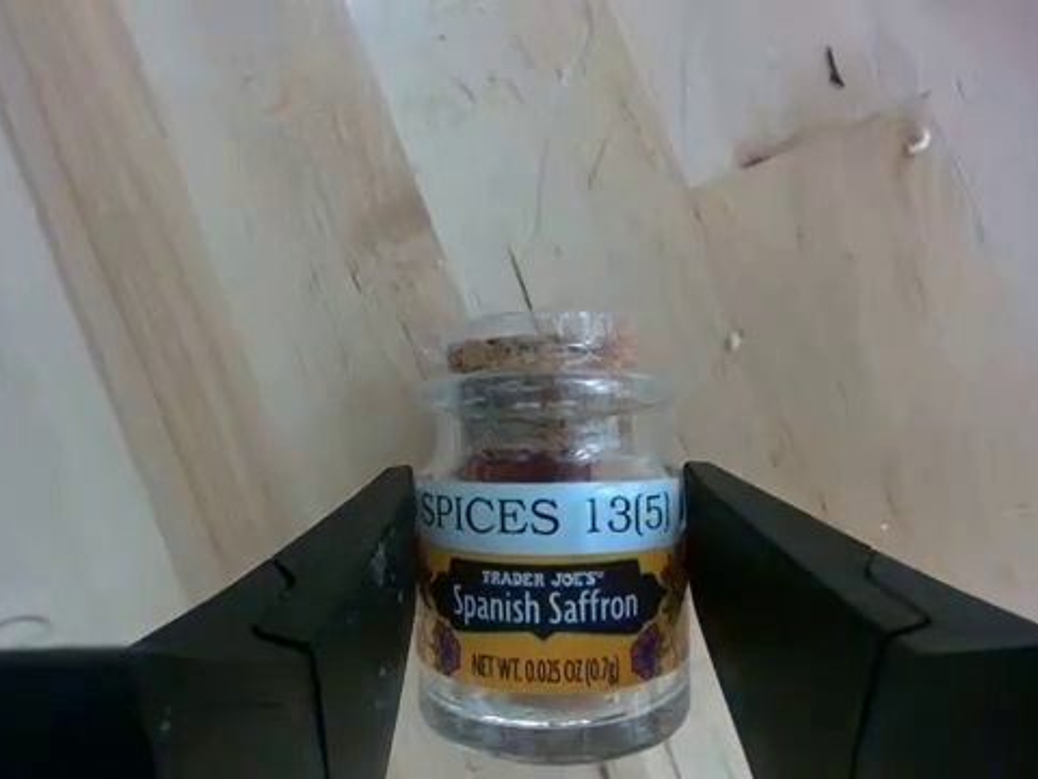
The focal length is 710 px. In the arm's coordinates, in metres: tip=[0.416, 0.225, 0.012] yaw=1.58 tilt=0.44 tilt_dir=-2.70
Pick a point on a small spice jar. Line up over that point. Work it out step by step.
Small spice jar: pixel (550, 645)
Spot straight below the gripper: (570, 509)
Gap right in the picture ≈ -0.001 m
Gap up in the picture ≈ -0.015 m
Picture right, in the arm's axes = (cos(yaw), sin(yaw)) = (cos(1.58), sin(1.58)) = (-0.009, 1.000)
Picture up, in the arm's axes = (-sin(yaw), cos(yaw)) = (-1.000, -0.009)
Move = gap right * picture right + gap up * picture up = -0.001 * (-0.009, 1.000) + (-0.015) * (-1.000, -0.009) = (0.015, -0.001) m
New position = tip + move = (0.416, 0.225) + (0.015, -0.001) = (0.431, 0.224) m
Length of the move = sqrt(0.015^2 + (-0.001)^2) = 0.015 m
Already lined up (within 0.02 m)? 0.015 < 0.02, so yes
